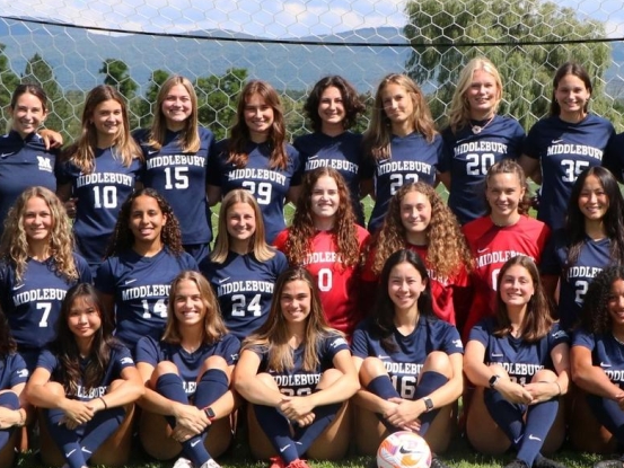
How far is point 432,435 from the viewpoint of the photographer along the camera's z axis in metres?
4.44

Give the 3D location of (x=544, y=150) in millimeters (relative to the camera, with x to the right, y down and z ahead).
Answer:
(1054, -379, 4996)

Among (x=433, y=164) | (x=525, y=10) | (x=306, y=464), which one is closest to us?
(x=306, y=464)

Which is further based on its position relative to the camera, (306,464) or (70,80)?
(70,80)

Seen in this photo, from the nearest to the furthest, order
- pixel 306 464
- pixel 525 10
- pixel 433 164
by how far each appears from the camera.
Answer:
pixel 306 464 → pixel 433 164 → pixel 525 10

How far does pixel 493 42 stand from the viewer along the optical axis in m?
6.94

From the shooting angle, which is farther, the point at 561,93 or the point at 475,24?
the point at 475,24

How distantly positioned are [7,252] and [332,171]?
1.37 m

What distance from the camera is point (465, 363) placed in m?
4.45

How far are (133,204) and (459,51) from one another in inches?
122

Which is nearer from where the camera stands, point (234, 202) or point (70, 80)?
point (234, 202)

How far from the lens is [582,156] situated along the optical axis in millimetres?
4918

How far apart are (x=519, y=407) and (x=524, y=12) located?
3.19m

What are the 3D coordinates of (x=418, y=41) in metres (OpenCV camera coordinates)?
(0.67, -1.22, 6.99)

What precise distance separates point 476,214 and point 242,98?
1192mm

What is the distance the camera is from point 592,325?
4.42 meters

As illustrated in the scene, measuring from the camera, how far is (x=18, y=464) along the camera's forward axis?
4.53 m

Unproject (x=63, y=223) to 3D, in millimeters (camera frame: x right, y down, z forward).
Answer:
(-1000, -42, 4639)

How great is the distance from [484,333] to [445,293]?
0.88ft

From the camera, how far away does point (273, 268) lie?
15.4 feet

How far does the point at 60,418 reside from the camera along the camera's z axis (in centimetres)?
426

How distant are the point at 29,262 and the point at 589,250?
2295 millimetres

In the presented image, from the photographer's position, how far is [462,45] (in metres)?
6.99
